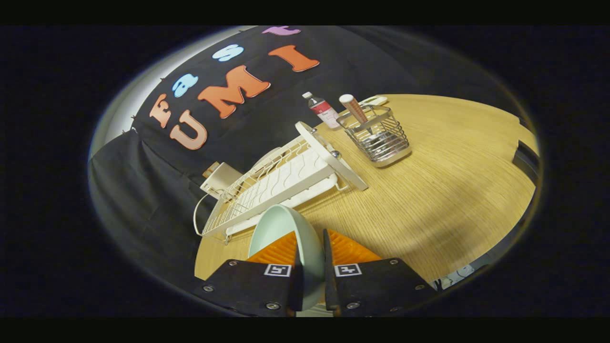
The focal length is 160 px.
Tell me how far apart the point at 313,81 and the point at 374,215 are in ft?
2.29

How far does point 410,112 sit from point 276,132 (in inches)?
24.11

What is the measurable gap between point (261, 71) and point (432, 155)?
747 mm

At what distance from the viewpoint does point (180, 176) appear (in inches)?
31.36

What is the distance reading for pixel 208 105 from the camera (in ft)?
1.95

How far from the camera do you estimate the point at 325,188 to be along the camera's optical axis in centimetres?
25.6

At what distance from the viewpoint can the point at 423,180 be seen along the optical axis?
0.507 ft

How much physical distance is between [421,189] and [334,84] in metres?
0.68

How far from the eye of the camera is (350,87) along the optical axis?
60.8 cm

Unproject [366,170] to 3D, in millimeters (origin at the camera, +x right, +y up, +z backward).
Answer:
(95, 13, -241)

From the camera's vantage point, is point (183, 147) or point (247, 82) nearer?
point (247, 82)

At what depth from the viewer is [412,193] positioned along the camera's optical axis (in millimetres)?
155

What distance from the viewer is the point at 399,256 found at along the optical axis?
0.373 ft

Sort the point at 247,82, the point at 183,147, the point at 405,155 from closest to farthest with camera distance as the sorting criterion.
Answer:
1. the point at 405,155
2. the point at 247,82
3. the point at 183,147

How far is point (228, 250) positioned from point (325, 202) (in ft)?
1.02

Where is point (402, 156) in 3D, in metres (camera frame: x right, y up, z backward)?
(0.138, 0.037, -0.196)

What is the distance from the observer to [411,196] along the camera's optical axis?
0.15 meters

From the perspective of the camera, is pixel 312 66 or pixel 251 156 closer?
pixel 312 66

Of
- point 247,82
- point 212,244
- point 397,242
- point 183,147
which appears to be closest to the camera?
point 397,242

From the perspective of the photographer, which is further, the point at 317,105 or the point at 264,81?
the point at 264,81

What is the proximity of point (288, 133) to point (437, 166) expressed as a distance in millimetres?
694

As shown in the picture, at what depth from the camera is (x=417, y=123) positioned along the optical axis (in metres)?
0.23

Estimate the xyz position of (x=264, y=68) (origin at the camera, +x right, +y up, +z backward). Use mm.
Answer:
(-200, 575, -521)
